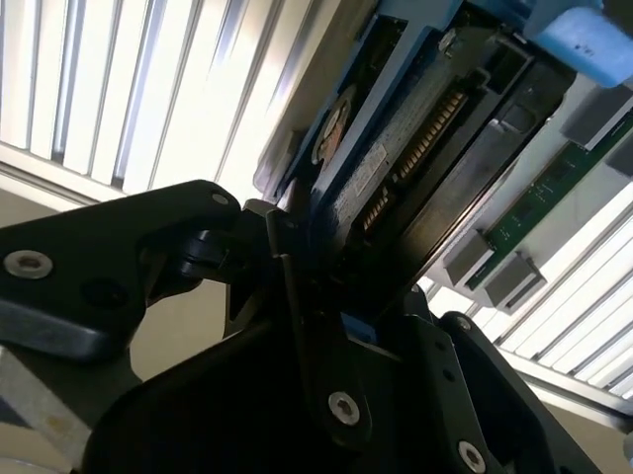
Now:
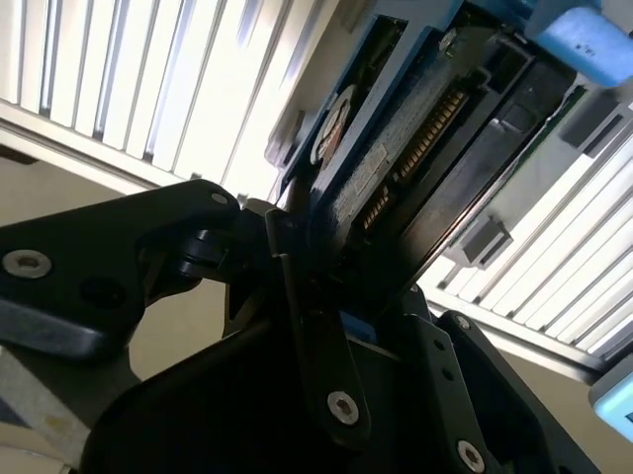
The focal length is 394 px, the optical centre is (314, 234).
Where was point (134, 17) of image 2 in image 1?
[92, 19]
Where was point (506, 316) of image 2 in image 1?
[531, 359]
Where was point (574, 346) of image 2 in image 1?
[607, 390]
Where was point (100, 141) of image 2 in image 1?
[60, 165]
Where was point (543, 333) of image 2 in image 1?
[572, 376]
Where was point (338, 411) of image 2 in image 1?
on the gripper
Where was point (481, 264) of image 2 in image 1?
[506, 308]
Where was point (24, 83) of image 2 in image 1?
out of view
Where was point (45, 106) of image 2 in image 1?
out of view
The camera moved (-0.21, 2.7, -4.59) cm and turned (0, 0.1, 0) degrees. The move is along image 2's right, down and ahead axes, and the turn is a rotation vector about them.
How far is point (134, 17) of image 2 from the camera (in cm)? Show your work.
Same point in image 1: (92, 19)
Lens distortion: small
Without the rotation = (92, 19) rotated by (0, -0.1, 0) degrees = (91, 19)
Parallax in x = 91 - 134 = -43 px
Pixels from centre = 91 - 314 = -223 px
Depth = (focal length * move right - pixels from centre * move ahead) / parallax = (394 * (-0.21) - (-223) * (-4.59)) / (-43) = (-82.74 - 1023.57) / (-43) = -1106.31 / (-43) = 25.7 cm
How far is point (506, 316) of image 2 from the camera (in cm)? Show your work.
Same point in image 1: (531, 359)
Lens distortion: small
Without the rotation = (531, 359) rotated by (0, -0.1, 0) degrees = (530, 359)
Parallax in y = 359 - 316 = 43 px
Pixels from centre = 359 - 234 = 125 px
Depth = (focal length * move down - pixels from centre * move ahead) / parallax = (394 * 2.7 - 125 * (-4.59)) / 43 = (1063.8 - (-573.75)) / 43 = 1637.55 / 43 = 38.1 cm
